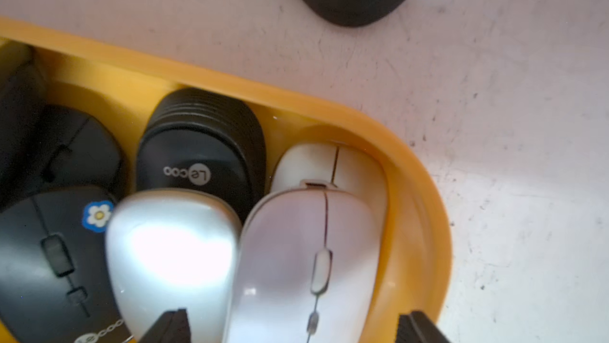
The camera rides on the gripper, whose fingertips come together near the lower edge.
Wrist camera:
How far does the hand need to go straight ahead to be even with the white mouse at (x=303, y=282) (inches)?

about 1.1 in

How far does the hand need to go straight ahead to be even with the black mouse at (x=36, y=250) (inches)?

about 1.5 in

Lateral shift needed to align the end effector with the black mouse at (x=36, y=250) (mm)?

111 mm left

